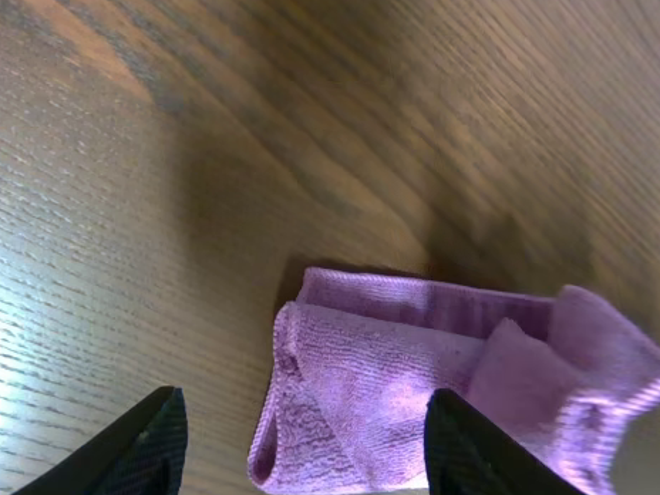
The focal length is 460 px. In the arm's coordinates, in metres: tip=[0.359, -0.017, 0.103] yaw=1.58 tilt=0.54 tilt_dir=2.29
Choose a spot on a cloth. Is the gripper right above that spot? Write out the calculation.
Cloth: at (548, 360)
Where the gripper would land: (190, 297)
Gap right in the image ≈ 0.134 m
Gap up in the image ≈ -0.024 m
Image right, in the arm's axes = (cos(yaw), sin(yaw)) = (cos(1.58), sin(1.58)) = (-0.009, 1.000)
Image up, in the arm's axes = (-sin(yaw), cos(yaw)) = (-1.000, -0.009)
Move = gap right * image right + gap up * image up = 0.134 * (-0.009, 1.000) + (-0.024) * (-1.000, -0.009) = (0.023, 0.134) m
Target = tip + move = (0.359, -0.017) + (0.023, 0.134) = (0.382, 0.117) m
Length of the move = sqrt(0.023^2 + 0.134^2) = 0.136 m
Lined up (within 0.02 m)? 0.136 >= 0.02, so no
